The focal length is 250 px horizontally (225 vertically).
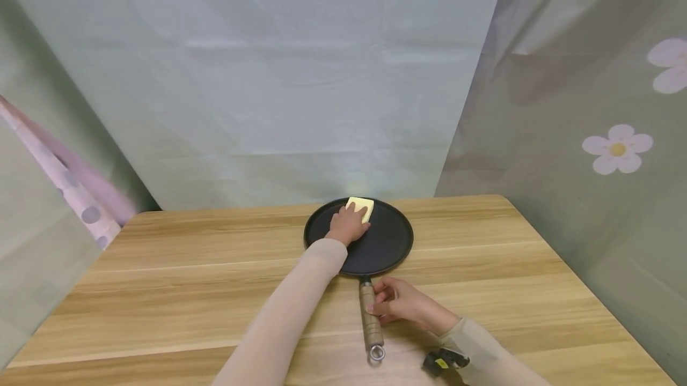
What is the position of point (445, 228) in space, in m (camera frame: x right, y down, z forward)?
(0.225, 0.095, 0.620)

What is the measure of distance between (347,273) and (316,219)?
0.169 m

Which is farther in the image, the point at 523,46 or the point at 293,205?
the point at 293,205

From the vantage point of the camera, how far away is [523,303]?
48.3 cm

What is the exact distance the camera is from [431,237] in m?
0.593

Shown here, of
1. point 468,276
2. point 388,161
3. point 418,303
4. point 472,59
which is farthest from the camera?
point 388,161

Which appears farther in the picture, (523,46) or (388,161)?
(388,161)

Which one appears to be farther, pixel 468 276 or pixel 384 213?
pixel 384 213

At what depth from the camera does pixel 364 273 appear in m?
0.514

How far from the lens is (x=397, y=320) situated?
0.444 meters

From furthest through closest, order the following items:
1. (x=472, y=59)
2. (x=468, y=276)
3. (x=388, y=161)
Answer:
(x=388, y=161)
(x=468, y=276)
(x=472, y=59)

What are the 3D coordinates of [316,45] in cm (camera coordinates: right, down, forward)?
(-6.6, -28.7, 44.2)

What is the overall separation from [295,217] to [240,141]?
0.754 feet

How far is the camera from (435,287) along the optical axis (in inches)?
19.64

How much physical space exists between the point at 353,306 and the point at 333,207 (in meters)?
0.262

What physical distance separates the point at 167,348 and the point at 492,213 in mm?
735

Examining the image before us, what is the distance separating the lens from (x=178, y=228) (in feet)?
1.941

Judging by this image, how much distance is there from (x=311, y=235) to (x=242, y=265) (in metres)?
0.157

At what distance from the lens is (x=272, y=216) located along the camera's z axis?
24.50 inches

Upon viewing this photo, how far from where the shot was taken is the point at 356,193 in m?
0.676

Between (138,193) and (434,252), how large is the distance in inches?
28.78

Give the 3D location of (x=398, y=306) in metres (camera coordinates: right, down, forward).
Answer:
(0.067, 0.190, 0.385)

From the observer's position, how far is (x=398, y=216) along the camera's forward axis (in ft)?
2.106
